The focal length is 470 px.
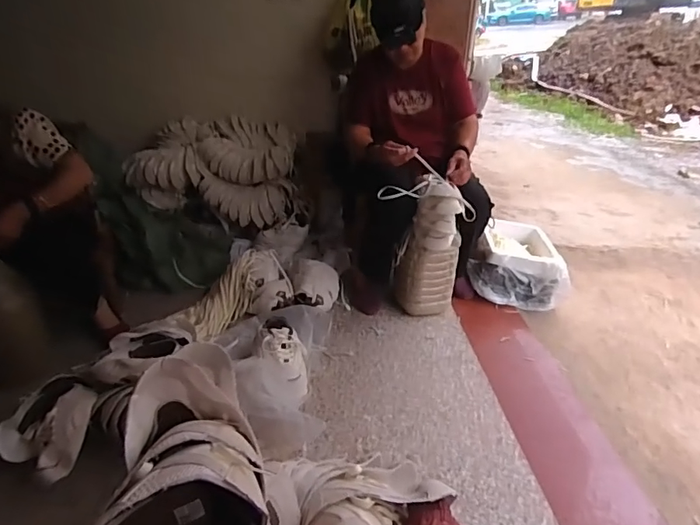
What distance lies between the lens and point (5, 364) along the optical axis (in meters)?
1.068

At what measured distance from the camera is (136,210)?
64.04 inches

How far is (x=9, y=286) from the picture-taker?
3.513 feet

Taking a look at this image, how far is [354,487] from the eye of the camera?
1.864 feet

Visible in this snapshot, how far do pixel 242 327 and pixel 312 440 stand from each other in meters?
0.469

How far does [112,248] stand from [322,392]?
0.858 metres

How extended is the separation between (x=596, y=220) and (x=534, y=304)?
1110mm

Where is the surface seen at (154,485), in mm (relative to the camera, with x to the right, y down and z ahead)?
(-165, 187, 382)

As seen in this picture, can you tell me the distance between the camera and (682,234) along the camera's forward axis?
244.8cm

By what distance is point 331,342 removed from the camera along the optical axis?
4.662ft

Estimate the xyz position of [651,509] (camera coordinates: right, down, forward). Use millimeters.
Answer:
(616, 508, 1013)

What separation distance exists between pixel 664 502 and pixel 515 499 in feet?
1.038

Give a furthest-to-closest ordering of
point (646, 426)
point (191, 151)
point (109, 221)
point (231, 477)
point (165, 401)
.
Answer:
point (191, 151) → point (109, 221) → point (646, 426) → point (165, 401) → point (231, 477)

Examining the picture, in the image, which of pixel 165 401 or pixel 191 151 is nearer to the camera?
pixel 165 401

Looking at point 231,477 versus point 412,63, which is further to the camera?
point 412,63

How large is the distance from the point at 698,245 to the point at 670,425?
145.5 centimetres

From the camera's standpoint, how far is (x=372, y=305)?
1605 mm

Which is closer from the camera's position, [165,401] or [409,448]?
[165,401]

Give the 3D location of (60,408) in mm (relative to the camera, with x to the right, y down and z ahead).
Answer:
(-626, 315, 968)

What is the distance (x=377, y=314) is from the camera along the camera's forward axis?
5.182 ft

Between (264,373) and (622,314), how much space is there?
1297 mm

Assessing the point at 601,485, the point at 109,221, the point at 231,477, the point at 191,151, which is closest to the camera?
the point at 231,477

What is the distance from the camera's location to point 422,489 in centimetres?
58.0
